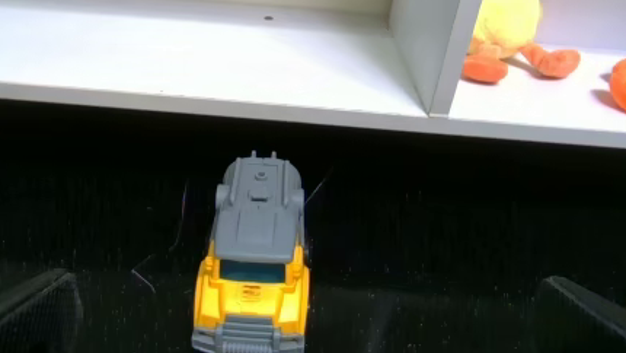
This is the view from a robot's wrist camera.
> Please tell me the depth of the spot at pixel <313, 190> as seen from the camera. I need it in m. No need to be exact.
Somewhere near 0.38 meters.
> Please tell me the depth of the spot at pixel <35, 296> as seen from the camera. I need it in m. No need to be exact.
Somewhere near 0.09 meters.
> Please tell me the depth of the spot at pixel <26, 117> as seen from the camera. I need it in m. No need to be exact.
Somewhere near 0.42 meters.
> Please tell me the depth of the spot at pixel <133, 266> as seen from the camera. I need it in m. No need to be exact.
Somewhere near 0.29 meters.
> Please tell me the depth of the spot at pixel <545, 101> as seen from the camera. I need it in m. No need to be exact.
Somewhere near 0.33 meters.
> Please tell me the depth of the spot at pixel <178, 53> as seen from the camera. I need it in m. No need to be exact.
Somewhere near 0.34 meters.
